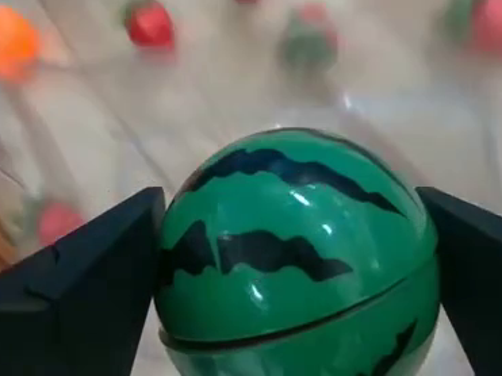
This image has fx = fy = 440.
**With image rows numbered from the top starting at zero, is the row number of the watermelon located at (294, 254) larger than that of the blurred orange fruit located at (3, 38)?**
yes

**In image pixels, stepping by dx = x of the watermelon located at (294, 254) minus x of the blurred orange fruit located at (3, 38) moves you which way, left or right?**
right

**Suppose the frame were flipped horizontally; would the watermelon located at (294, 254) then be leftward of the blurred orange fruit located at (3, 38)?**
yes

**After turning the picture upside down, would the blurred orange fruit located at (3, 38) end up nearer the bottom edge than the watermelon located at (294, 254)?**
yes

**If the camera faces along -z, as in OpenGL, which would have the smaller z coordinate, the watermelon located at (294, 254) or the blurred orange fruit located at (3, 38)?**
the blurred orange fruit

